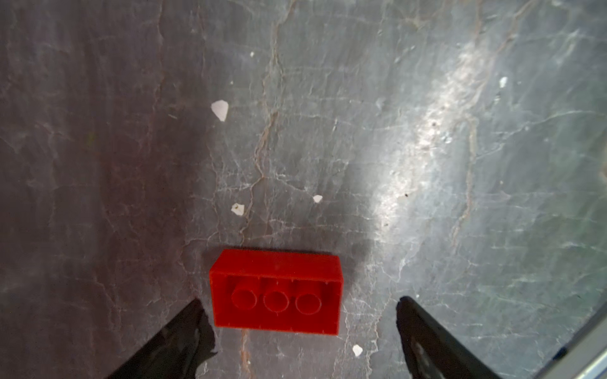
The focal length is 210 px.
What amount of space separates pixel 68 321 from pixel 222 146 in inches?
6.43

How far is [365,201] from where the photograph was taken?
111 mm

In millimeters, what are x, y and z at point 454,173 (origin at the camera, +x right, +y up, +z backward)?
(76, 7, -105)

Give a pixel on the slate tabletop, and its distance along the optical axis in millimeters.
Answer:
[426,131], 100 millimeters

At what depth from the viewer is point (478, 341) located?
5.21 inches

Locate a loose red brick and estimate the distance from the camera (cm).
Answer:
(276, 265), 10.8 cm

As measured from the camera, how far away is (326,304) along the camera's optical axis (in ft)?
0.352

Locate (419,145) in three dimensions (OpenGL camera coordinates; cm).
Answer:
(5.7, 1.9, -10.2)

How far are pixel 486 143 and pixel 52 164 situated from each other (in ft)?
0.729

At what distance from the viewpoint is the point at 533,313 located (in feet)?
0.409

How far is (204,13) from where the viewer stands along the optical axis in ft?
0.303

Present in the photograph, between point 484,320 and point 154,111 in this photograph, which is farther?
point 484,320

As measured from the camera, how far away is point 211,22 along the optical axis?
9.3 centimetres

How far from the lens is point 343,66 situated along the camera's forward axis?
9.5 centimetres

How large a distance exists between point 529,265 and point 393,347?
8.9 cm

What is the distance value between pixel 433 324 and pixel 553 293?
0.348 ft

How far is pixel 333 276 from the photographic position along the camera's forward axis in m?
0.101

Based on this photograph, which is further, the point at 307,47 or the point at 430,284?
the point at 430,284
